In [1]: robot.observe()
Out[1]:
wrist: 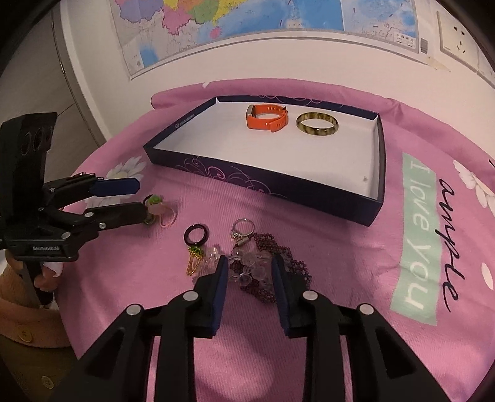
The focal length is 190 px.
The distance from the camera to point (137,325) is 2.2 in.
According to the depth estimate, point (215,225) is 6.5 in from the camera.
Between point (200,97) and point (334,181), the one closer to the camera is point (334,181).
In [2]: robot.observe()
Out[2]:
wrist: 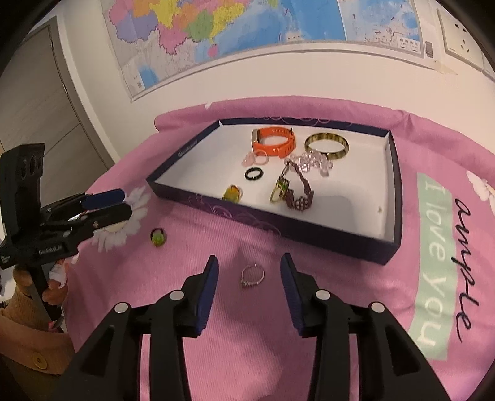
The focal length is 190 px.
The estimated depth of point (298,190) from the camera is 7.6 in.
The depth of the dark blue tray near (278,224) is 5.9 in.
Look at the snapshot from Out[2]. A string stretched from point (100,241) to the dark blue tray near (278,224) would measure 10.4 in.
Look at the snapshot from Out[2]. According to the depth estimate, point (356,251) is 4.8 in from the camera.
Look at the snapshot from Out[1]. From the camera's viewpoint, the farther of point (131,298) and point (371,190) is point (371,190).
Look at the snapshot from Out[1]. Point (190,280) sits 5.4 in from the camera.
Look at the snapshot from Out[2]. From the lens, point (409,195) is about 5.9 in away.
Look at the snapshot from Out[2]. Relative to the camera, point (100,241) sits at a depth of 8.8 in.
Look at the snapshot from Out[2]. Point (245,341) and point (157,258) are 4.9 in apart.
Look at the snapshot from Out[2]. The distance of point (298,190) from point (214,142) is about 7.8 in.
